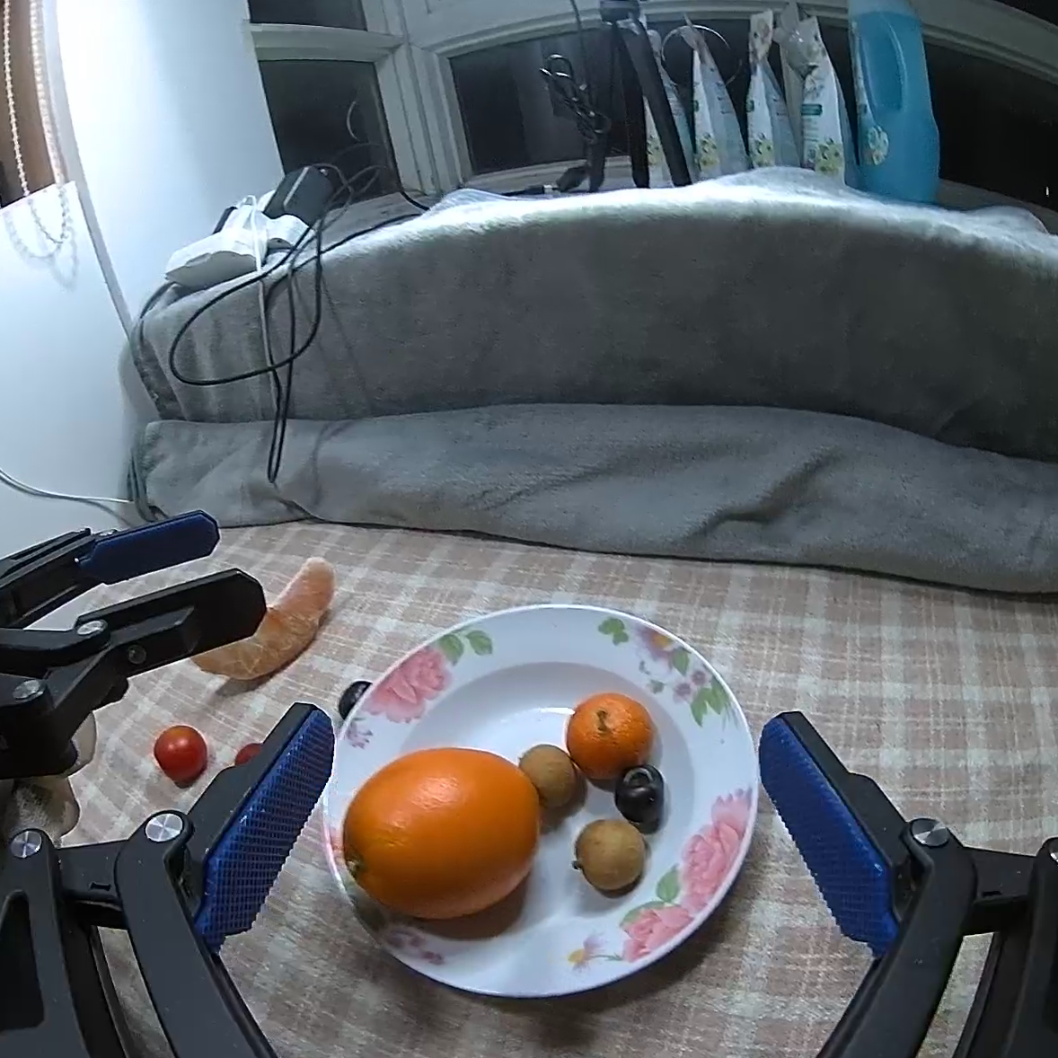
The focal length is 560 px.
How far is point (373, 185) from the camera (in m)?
0.871
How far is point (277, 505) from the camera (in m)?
0.428
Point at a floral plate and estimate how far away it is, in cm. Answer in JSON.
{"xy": [504, 685], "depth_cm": 26.1}
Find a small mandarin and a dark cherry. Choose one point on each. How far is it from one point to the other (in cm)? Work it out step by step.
Small mandarin: at (610, 735), depth ≈ 21.0 cm
Dark cherry: at (639, 793), depth ≈ 19.8 cm
Difference across the image ≈ 2.3 cm
Depth difference = 21.0 - 19.8 = 1.2 cm
Distance = √(difference across the image² + depth difference²) = √(2.3² + 1.2²) = 2.6 cm
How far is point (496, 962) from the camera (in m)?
0.155
